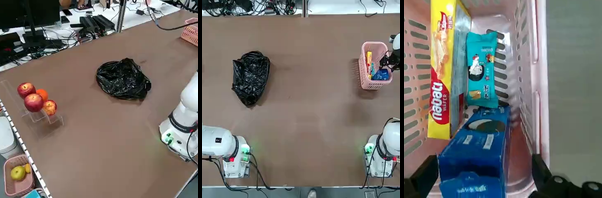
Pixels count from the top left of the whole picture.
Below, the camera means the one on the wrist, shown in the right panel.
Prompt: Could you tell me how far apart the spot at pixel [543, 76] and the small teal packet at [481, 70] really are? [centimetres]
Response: Approximately 14.0 cm

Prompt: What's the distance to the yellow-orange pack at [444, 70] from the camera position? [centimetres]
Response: Approximately 20.9 cm

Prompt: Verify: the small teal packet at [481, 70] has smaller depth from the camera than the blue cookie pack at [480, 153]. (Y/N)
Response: N

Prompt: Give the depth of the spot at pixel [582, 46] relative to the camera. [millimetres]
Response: Approximately 288 mm

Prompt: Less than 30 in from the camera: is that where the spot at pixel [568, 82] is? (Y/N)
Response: Y

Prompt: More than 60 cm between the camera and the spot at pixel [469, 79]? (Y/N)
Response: N

